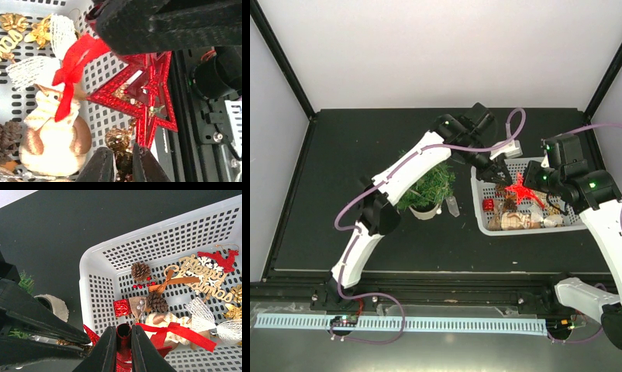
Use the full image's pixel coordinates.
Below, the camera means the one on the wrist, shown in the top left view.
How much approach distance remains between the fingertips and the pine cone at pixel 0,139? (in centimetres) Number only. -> 12.8
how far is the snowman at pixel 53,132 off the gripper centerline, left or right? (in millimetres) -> left by 82
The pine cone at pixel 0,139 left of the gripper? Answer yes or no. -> Yes
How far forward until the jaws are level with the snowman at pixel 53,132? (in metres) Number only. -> 0.163
